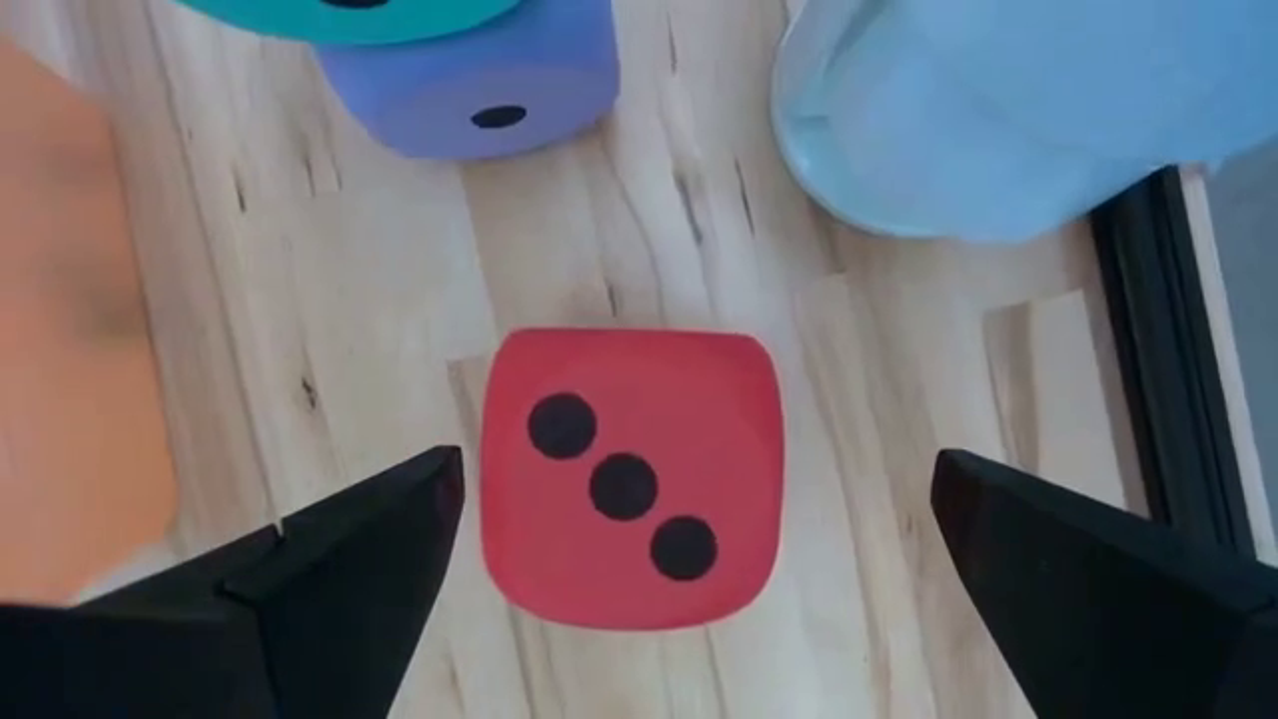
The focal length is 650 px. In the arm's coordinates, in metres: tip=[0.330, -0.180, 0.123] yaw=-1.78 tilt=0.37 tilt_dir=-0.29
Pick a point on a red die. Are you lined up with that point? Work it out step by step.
Red die: pixel (632, 452)
Spot straight below the gripper: (676, 440)
Gap right in the image ~ -0.011 m
Gap up in the image ~ -0.003 m
Image right, in the arm's axes = (cos(yaw), sin(yaw)) = (cos(-1.78), sin(-1.78)) = (-0.208, -0.978)
Image up, in the arm's axes = (-sin(yaw), cos(yaw)) = (0.978, -0.208)
Move = gap right * image right + gap up * image up = -0.011 * (-0.208, -0.978) + (-0.003) * (0.978, -0.208) = (-0.001, 0.011) m
New position = tip + move = (0.330, -0.180) + (-0.001, 0.011) = (0.329, -0.169) m
Distance to move = sqrt((-0.001)**2 + 0.011**2) = 0.011 m
Lined up (within 0.02 m)? 0.011 < 0.02, so yes
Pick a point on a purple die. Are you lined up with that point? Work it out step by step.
Purple die: pixel (476, 92)
Spot straight below the gripper: (676, 440)
Gap right in the image ~ -0.055 m
Gap up in the image ~ 0.095 m
Image right, in the arm's axes = (cos(yaw), sin(yaw)) = (cos(-1.78), sin(-1.78)) = (-0.208, -0.978)
Image up, in the arm's axes = (-sin(yaw), cos(yaw)) = (0.978, -0.208)
Move = gap right * image right + gap up * image up = -0.055 * (-0.208, -0.978) + 0.095 * (0.978, -0.208) = (0.104, 0.034) m
New position = tip + move = (0.330, -0.180) + (0.104, 0.034) = (0.434, -0.146) m
Distance to move = sqrt(0.104**2 + 0.034**2) = 0.109 m
Lined up (within 0.02 m)? 0.109 >= 0.02, so no
